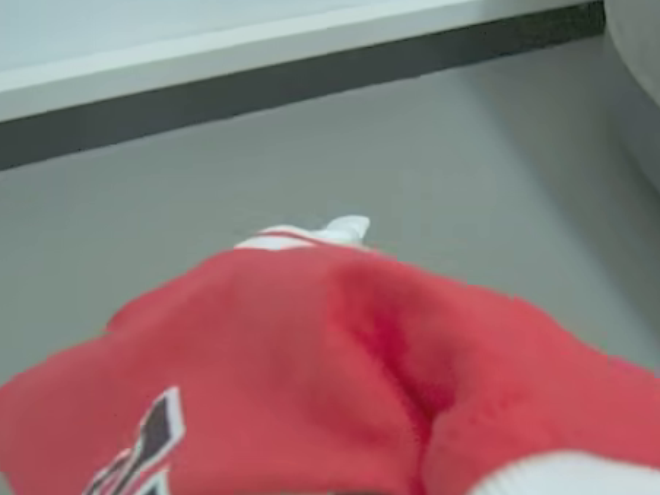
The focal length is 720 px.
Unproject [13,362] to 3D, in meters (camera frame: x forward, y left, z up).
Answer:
(0.432, 0.182, -0.068)

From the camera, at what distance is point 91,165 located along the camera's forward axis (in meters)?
0.525

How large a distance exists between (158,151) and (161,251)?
0.088 metres

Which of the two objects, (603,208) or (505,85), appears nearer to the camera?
(603,208)

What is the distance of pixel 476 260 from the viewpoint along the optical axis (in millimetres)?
518

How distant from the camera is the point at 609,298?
50.3cm

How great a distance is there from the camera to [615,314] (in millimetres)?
495

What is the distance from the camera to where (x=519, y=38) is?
64.9 cm

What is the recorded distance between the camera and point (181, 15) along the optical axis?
0.495 meters

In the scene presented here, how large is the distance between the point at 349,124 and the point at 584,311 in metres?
0.237

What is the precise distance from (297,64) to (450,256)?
0.605 feet

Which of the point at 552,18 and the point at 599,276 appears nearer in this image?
the point at 599,276

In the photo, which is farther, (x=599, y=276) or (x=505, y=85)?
(x=505, y=85)

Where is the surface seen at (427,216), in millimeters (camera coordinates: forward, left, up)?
(538, -74, 23)

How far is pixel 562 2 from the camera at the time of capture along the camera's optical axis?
62.4 cm

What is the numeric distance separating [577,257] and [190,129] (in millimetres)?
305

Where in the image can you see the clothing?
[392, 355]

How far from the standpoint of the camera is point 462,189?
56.0 centimetres
